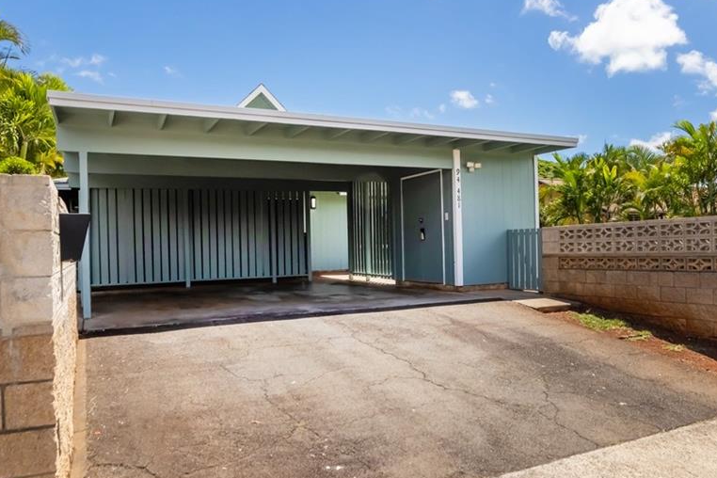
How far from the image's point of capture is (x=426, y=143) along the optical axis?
1073cm

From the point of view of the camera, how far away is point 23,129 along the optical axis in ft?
26.4

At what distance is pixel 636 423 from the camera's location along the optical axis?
4.43m

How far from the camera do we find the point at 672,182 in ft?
36.8

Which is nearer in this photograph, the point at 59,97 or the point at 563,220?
the point at 59,97

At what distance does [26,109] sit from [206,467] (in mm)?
6357

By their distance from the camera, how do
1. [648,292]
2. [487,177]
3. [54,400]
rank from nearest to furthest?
[54,400] < [648,292] < [487,177]

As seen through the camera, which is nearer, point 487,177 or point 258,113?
point 258,113

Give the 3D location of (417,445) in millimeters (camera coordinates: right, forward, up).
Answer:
(463, 4051, -1511)

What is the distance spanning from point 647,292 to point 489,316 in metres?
2.26

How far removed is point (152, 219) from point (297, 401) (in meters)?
9.67

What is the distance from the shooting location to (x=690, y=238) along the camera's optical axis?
693 cm

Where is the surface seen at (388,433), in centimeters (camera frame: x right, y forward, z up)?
(26, 427, -149)

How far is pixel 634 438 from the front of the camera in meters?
4.16

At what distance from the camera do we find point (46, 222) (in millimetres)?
2765

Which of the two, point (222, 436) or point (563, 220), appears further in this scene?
point (563, 220)

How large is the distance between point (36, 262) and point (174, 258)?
36.8 feet

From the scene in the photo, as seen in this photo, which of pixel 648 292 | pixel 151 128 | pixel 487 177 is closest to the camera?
pixel 648 292

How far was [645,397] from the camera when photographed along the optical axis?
5045 millimetres

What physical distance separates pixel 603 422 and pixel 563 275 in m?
4.89

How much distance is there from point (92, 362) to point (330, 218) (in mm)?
12431

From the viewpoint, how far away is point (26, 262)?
2754 mm

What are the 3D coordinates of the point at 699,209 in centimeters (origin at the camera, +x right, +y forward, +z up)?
(734, 1112, 64)
